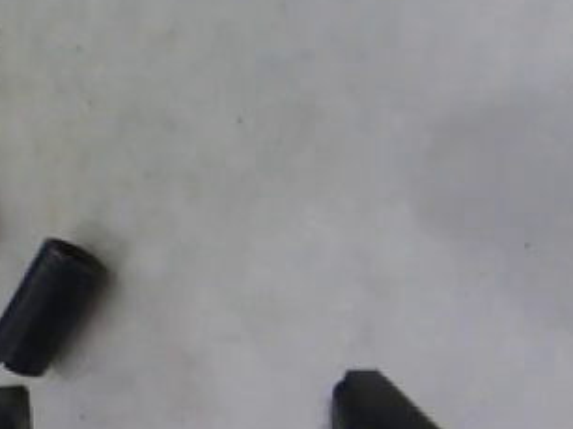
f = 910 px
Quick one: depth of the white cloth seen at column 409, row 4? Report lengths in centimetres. 20.7 cm.
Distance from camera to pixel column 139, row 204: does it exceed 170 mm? Yes.
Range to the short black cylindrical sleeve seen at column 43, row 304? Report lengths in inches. 8.4 in.
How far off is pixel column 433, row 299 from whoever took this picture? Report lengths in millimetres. 205 mm.
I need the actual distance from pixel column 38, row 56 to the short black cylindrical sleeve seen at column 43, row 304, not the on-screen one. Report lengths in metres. 0.065 m.
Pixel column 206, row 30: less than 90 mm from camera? No.
